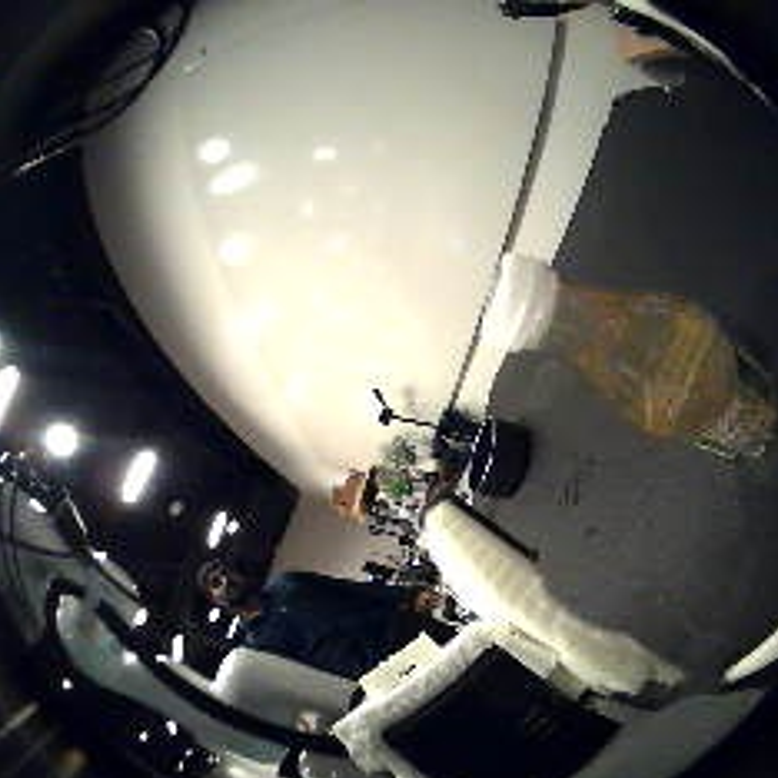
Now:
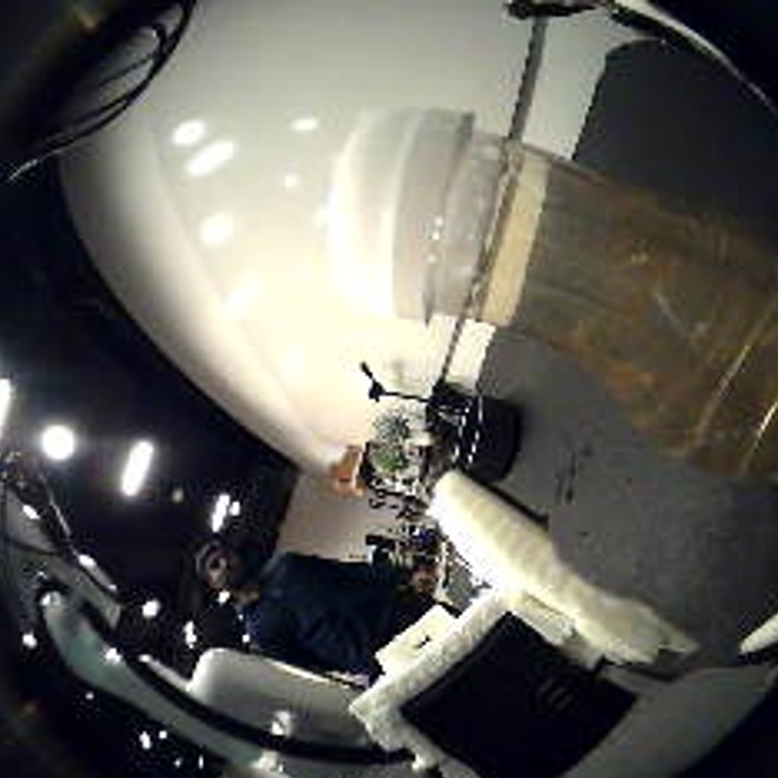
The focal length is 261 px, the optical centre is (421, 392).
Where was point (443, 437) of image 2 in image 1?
[449, 463]
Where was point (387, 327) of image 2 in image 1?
[397, 355]
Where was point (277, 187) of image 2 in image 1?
[297, 213]
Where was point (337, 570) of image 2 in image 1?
[342, 589]
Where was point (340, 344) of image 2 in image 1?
[349, 371]
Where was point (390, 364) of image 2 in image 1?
[399, 390]
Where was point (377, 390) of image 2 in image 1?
[387, 415]
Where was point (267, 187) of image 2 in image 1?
[292, 216]
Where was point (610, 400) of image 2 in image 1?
[611, 421]
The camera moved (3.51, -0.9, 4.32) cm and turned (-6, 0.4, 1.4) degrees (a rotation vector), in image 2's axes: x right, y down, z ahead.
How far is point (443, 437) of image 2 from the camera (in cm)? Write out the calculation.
In image 1: (449, 463)
Lens distortion: small
Corrected for the turn = (449, 463) rotated by (6, -0.4, -1.4) degrees = (448, 434)
Shift in x = 448 - 443 = 5 px, too small to triangulate
Depth by eye ≈ 163.8 cm
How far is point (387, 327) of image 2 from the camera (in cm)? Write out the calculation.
In image 1: (397, 355)
Lens distortion: small
Corrected for the turn = (397, 355) rotated by (6, -0.4, -1.4) degrees = (393, 327)
Shift in x = 393 - 387 = 6 px, too small to triangulate
Depth by eye ≈ 111.4 cm
